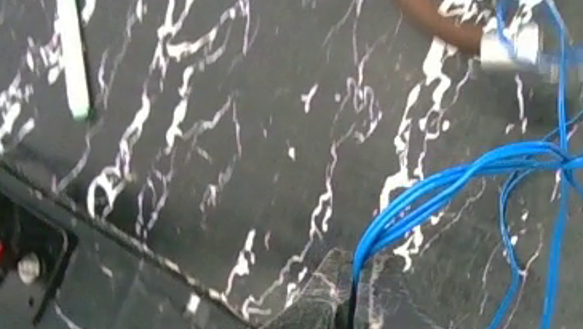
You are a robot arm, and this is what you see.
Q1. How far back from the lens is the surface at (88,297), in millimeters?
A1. Roughly 493 millimeters.

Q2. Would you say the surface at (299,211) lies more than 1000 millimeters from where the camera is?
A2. no

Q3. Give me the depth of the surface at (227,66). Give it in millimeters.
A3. Maybe 464 millimeters.

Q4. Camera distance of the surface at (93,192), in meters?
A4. The surface at (93,192) sits about 0.508 meters away.

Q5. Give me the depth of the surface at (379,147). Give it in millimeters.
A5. The camera is 388 millimeters from the surface at (379,147).

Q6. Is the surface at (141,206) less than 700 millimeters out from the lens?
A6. yes

